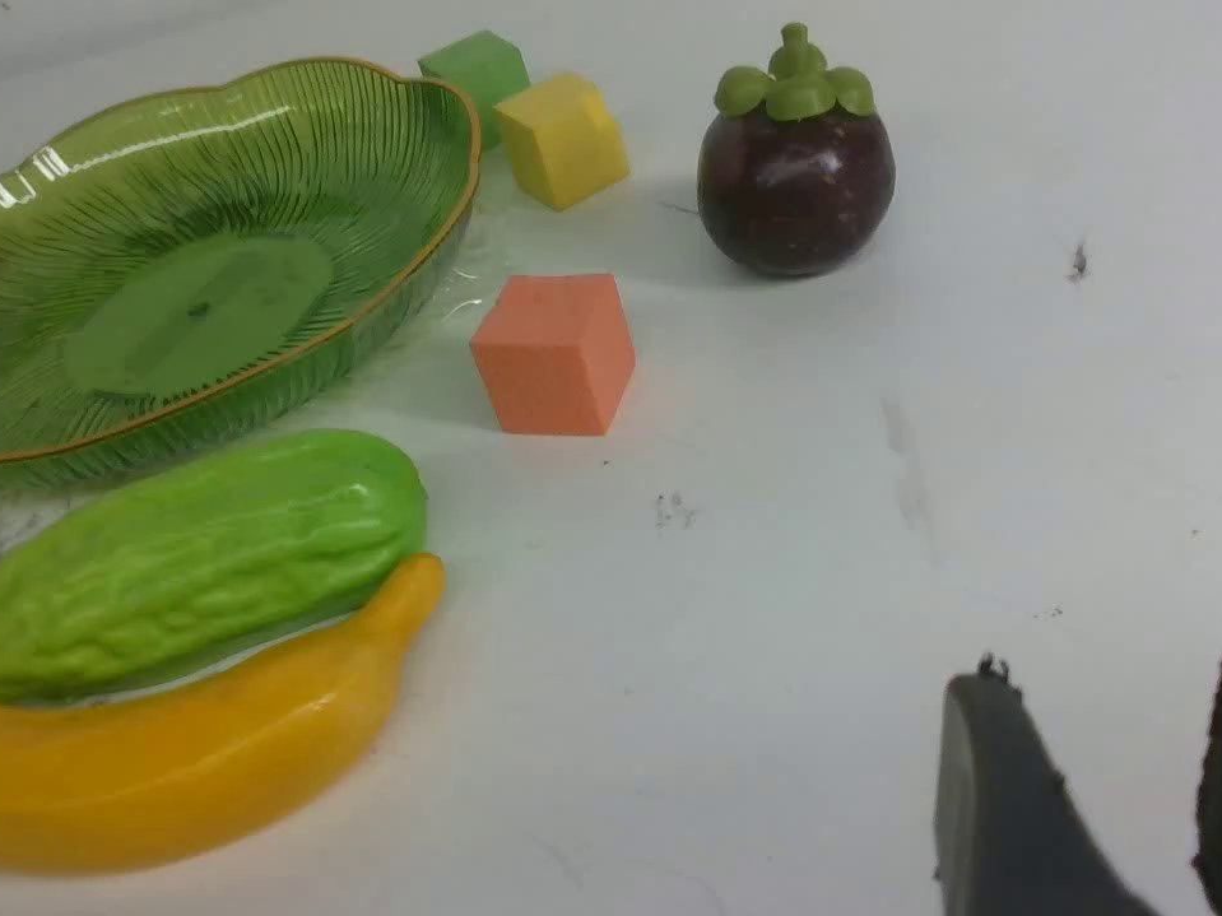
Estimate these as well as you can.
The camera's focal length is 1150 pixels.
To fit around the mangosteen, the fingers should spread 7cm.
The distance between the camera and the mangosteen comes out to 35cm.
